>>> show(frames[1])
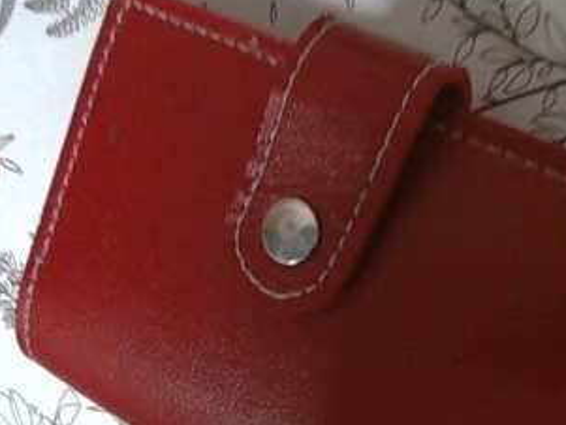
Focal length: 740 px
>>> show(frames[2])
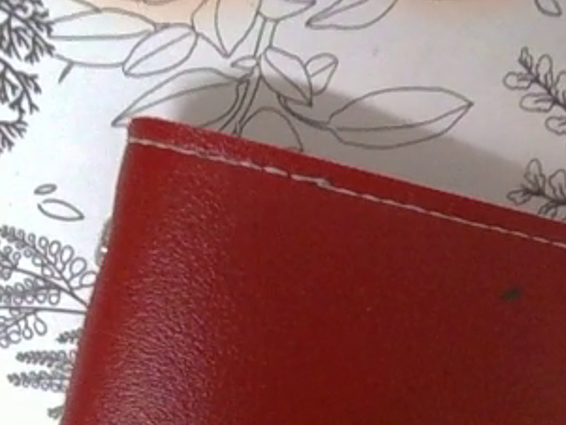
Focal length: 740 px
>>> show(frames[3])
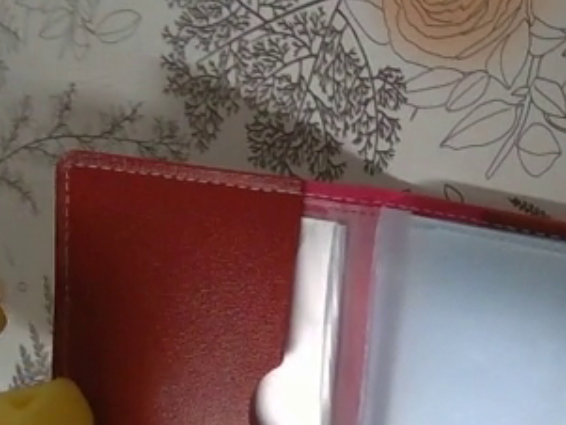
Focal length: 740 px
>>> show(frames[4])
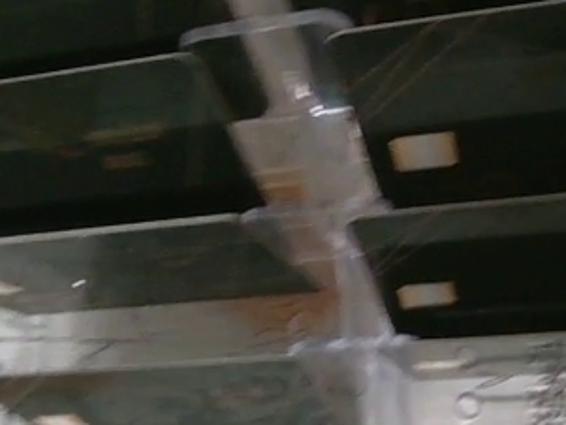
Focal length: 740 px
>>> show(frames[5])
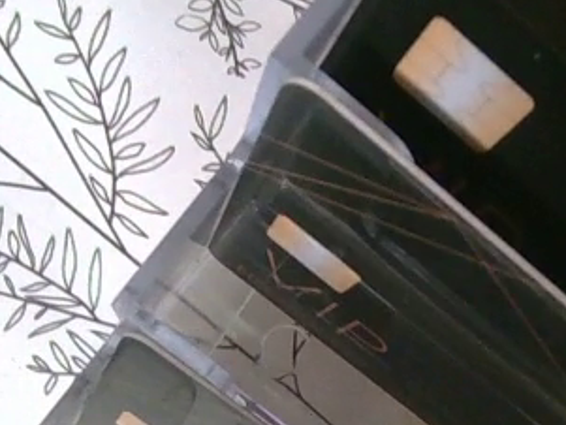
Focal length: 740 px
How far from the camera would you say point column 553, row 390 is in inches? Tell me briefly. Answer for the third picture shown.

Point column 553, row 390 sits about 5.0 in away.

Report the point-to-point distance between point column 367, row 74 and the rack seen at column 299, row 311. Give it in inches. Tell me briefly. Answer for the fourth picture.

It's about 4.0 in.

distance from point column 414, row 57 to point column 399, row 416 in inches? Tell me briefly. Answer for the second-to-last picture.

About 4.4 in.

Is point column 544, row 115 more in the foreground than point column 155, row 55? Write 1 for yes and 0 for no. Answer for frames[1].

1

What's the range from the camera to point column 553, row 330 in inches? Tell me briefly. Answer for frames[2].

Somewhere near 3.5 in.

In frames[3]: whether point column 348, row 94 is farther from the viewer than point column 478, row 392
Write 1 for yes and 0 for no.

1

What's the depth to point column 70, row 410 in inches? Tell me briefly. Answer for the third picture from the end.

It's roughly 6.8 in from the lens.

